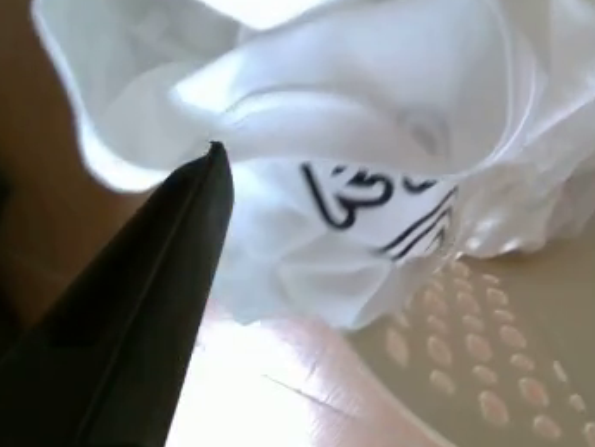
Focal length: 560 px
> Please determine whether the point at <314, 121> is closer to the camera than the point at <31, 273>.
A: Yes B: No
A
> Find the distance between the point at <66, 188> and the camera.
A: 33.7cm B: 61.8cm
B
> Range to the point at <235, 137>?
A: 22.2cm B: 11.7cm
A
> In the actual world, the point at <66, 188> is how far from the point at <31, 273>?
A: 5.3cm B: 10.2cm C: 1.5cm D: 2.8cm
B
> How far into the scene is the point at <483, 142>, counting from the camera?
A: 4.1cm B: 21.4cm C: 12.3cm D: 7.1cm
B
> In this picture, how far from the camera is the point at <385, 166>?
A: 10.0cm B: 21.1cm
B
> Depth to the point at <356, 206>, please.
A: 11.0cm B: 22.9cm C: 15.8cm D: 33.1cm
B
